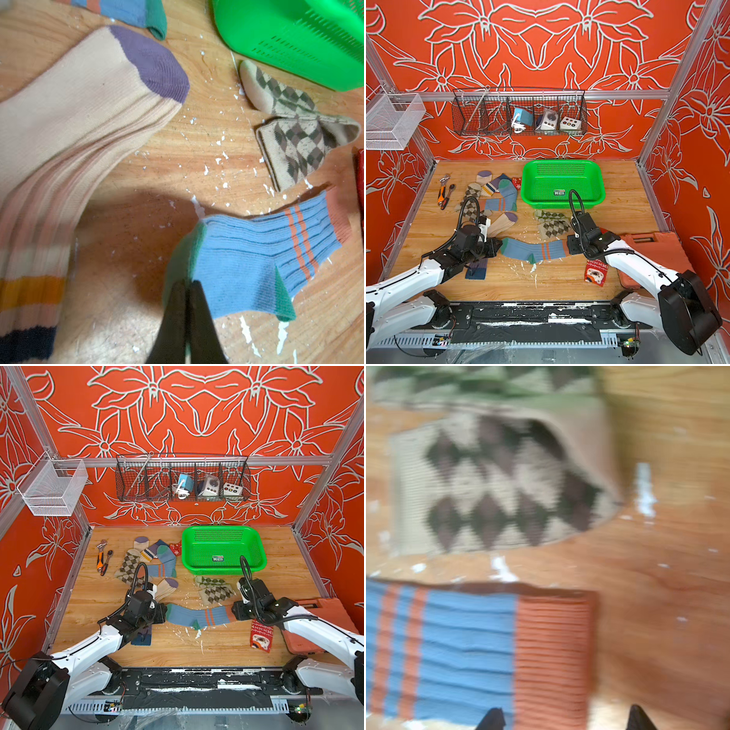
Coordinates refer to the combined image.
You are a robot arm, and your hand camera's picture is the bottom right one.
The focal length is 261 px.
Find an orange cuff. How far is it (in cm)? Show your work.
Position in the image: (551, 668)
Endpoints: (514, 666), (593, 670)
Size in pixels = sqrt((593 - 514)^2 + (670 - 666)^2) = 79 px
Real size: about 4.5 cm
Distance = focal length * real size / size in pixels = 261 * 4.5 / 79 = 14.9 cm
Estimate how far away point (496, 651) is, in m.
0.149
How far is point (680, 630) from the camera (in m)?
0.134
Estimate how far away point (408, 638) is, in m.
0.159
